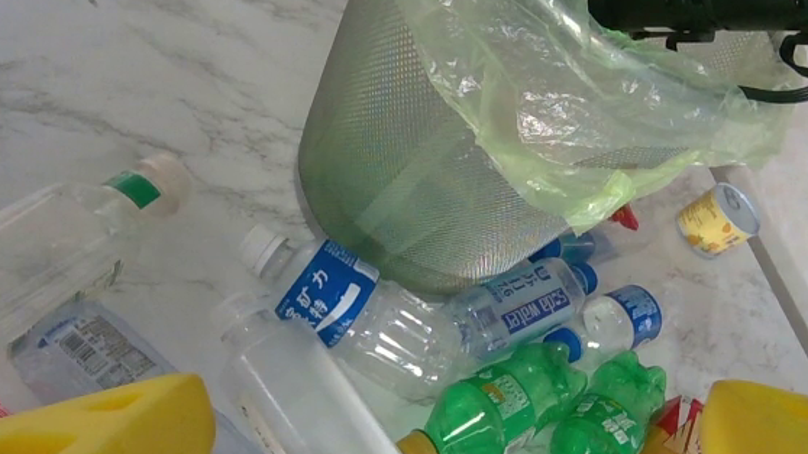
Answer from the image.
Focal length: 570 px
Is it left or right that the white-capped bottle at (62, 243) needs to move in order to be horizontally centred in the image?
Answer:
Right.
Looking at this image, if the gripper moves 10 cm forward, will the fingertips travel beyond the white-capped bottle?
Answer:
No.
